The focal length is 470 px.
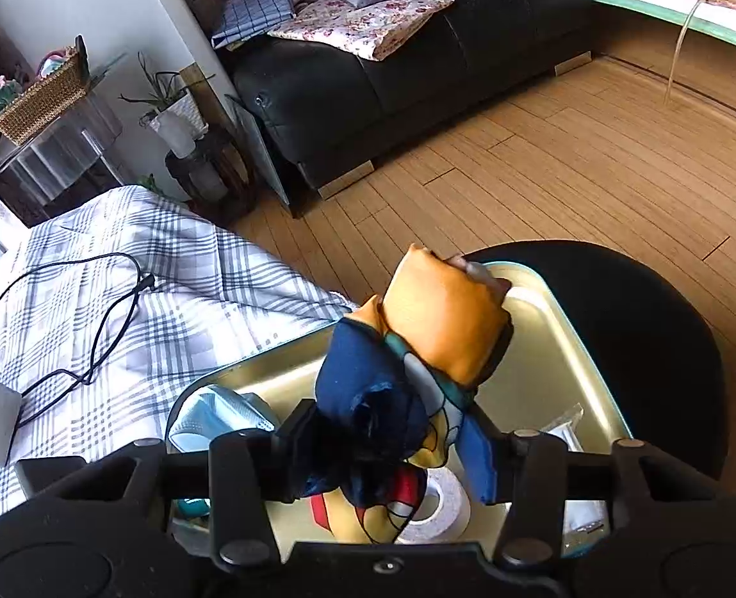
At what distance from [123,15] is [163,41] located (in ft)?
0.469

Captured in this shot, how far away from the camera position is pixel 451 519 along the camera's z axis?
0.762ft

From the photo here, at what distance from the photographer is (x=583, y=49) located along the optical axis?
120.2 cm

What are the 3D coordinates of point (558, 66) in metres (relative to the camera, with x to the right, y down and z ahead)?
(0.553, -0.686, 1.213)

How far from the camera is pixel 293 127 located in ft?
3.391

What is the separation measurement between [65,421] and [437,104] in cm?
108.0

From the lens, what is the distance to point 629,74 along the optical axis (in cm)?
113.3

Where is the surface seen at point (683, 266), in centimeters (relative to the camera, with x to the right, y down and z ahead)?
(55.3, -5.9, 71.2)

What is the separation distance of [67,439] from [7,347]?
31.5 centimetres

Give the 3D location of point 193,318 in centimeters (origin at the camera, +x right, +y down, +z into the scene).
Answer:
(-18.5, 2.0, 48.4)

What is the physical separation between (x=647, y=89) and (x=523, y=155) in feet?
1.503

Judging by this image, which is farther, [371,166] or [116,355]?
[371,166]

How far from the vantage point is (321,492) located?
0.395 ft

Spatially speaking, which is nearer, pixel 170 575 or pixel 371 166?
pixel 170 575

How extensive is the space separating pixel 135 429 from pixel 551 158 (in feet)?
3.266

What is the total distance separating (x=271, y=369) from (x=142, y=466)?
288mm

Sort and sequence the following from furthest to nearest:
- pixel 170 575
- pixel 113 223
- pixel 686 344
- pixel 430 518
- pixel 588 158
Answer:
pixel 588 158 > pixel 113 223 > pixel 686 344 > pixel 430 518 > pixel 170 575

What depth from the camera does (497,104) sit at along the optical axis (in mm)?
1240

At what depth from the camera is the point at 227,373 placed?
36.2 cm

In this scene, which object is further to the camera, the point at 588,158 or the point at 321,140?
the point at 321,140

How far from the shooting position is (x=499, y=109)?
121.6 centimetres

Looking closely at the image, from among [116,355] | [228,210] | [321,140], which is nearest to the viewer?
[116,355]

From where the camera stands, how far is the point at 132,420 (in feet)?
1.274
